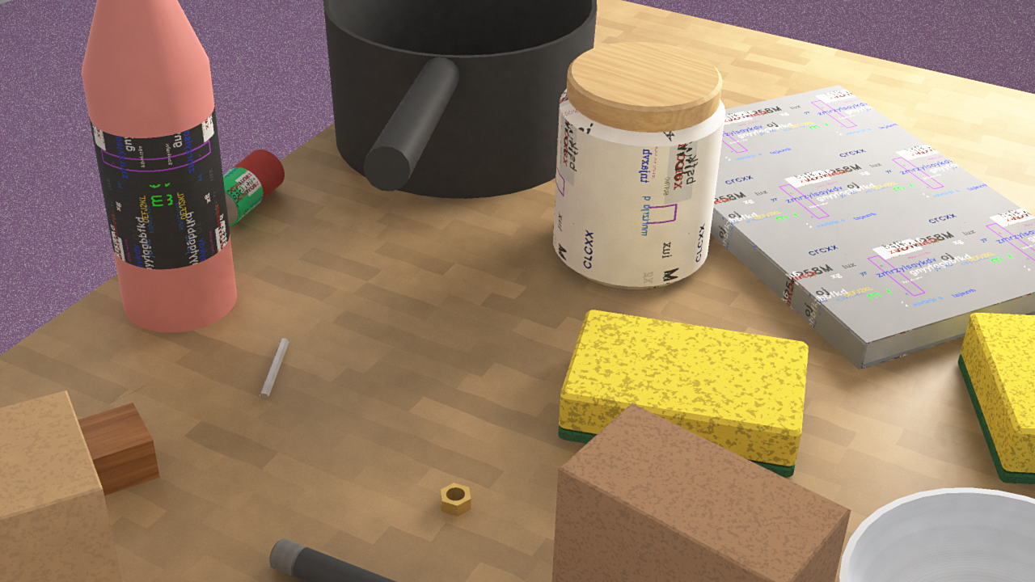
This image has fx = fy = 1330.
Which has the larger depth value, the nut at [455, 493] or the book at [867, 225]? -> the book
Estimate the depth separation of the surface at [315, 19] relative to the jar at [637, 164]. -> 2363 millimeters
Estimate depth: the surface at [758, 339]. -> 655 millimeters
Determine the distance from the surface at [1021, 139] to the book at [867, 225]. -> 199 millimeters
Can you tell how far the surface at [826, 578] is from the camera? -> 478 millimeters
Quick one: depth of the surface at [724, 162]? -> 822 millimeters
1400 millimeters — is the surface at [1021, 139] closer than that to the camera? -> yes
